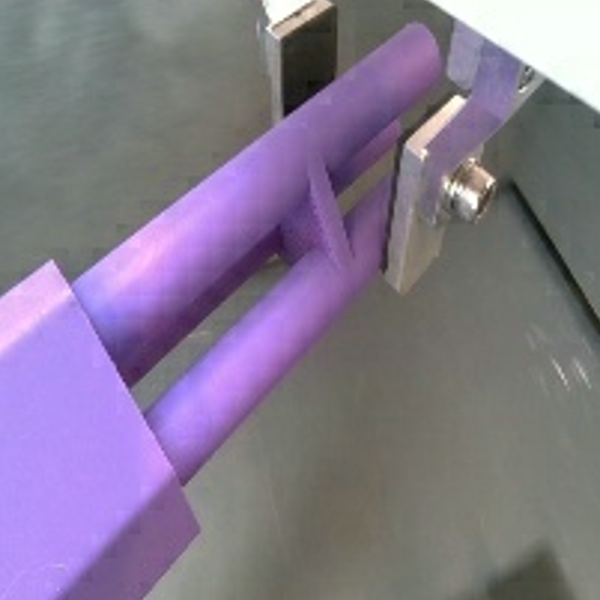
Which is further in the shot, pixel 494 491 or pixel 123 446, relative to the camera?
pixel 494 491

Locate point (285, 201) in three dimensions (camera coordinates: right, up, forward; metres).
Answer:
(-0.004, 0.018, 0.116)

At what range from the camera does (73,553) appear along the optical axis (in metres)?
0.081

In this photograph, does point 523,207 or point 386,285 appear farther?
point 523,207

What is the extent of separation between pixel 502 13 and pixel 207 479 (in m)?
0.266

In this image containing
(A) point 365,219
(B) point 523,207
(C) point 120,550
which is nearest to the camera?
(C) point 120,550

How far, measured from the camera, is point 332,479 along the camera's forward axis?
29.0 centimetres

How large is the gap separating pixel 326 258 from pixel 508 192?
1.058 ft

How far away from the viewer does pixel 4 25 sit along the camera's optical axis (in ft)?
0.991

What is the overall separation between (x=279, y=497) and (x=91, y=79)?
23.9cm

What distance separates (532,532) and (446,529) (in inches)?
2.03

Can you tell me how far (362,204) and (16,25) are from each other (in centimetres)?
28.1

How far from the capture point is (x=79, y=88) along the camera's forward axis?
0.315 meters

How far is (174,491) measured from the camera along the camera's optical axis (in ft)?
0.298

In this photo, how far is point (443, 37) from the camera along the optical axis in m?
0.353

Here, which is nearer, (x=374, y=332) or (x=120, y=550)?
(x=120, y=550)

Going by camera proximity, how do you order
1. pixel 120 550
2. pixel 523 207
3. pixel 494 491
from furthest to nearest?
1. pixel 523 207
2. pixel 494 491
3. pixel 120 550

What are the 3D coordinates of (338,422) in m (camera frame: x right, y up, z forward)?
(0.026, -0.060, 0.307)

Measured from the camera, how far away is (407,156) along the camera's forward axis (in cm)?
10.9

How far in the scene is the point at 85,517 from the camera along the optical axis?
0.271 feet

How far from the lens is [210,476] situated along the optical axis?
29.5 cm

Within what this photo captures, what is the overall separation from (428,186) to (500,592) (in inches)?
8.20

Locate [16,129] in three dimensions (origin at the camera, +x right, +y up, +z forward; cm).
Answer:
(-18.5, 8.4, 31.2)
